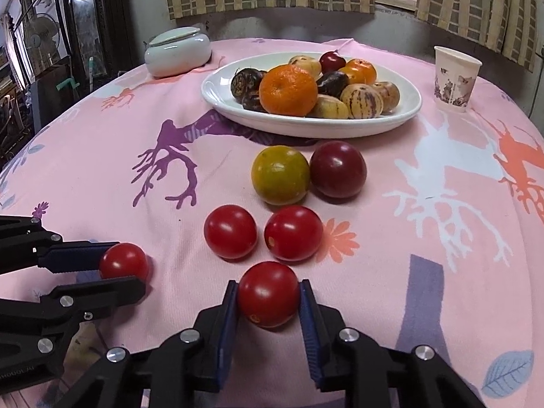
If every pixel's x is replaced by image width minus x, does the red tomato at pixel <268, 292> then sit to the left or right of the yellow fruit at pixel <364, 102>?

right

To look directly at the yellow fruit at pixel <364, 102>, should a person facing the camera head-on turn right or left?

left

With col = 1 - int(2 * x / width), which index would the cloth at pixel <464, 249> get, column 0 or column 1?

column 0

With depth measured from the camera, does `depth(the red tomato at pixel <268, 292>) < depth(the yellow fruit at pixel <364, 102>)` hold?

yes

